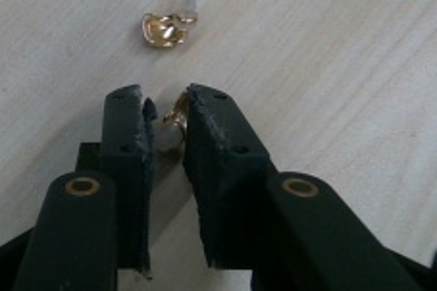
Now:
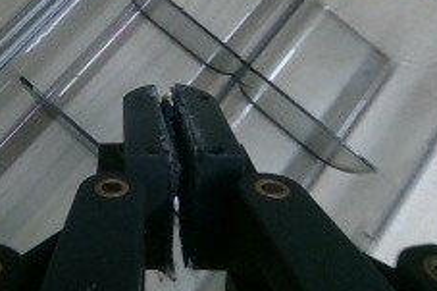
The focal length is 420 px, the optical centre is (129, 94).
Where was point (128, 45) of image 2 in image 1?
out of view
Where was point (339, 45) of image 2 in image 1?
out of view
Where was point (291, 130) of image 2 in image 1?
out of view
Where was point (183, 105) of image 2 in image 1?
on the gripper
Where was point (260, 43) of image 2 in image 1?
out of view
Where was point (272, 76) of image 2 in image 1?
out of view
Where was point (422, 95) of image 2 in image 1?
out of view
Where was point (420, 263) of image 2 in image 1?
on the gripper
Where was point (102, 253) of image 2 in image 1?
on the gripper
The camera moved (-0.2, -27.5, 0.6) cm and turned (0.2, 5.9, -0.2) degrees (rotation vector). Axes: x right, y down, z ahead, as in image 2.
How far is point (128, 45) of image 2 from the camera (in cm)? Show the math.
In image 1: out of view, so can't triangulate
Depth: about 18.1 cm
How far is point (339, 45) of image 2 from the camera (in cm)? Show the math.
In image 1: out of view, so can't triangulate
Depth: about 19.0 cm
